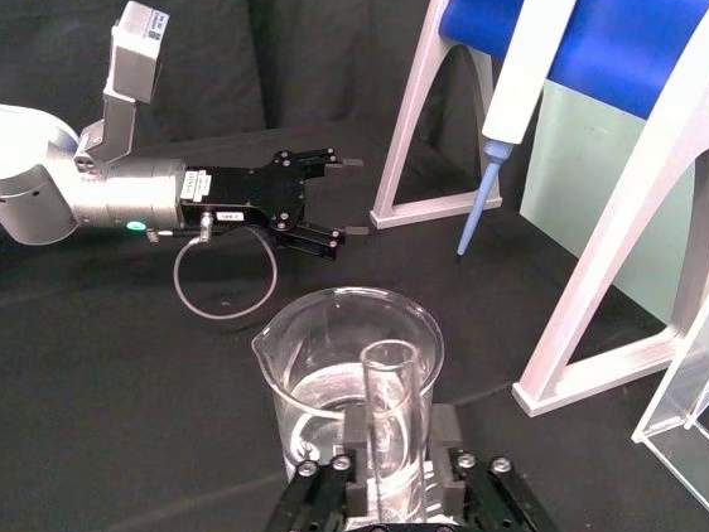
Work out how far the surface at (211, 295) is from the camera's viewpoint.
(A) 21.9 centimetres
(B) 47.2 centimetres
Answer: (B) 47.2 centimetres
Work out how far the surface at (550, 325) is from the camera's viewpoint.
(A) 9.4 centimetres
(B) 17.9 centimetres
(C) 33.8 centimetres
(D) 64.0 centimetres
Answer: (C) 33.8 centimetres
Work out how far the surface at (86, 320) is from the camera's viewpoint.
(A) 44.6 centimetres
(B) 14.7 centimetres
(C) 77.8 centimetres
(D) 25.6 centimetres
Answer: (A) 44.6 centimetres
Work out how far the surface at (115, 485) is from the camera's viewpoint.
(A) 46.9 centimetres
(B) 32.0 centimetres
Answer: (B) 32.0 centimetres
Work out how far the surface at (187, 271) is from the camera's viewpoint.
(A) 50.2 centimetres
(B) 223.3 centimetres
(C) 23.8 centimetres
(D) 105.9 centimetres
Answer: (A) 50.2 centimetres
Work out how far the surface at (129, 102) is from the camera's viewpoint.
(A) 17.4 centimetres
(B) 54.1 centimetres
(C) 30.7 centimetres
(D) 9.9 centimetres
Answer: (C) 30.7 centimetres
